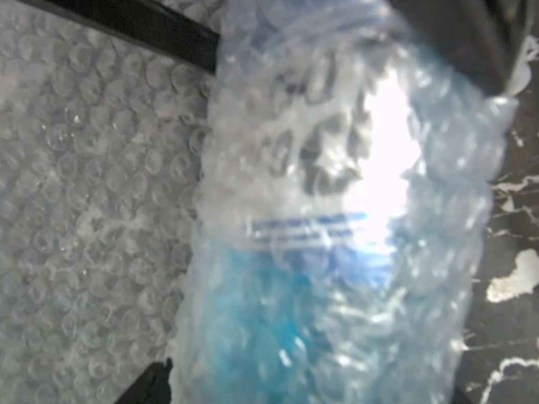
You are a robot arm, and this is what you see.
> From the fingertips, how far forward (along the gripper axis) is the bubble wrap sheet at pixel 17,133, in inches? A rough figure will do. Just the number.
3
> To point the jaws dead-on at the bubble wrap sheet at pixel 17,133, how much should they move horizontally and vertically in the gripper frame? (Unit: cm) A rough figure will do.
11 left, 4 up
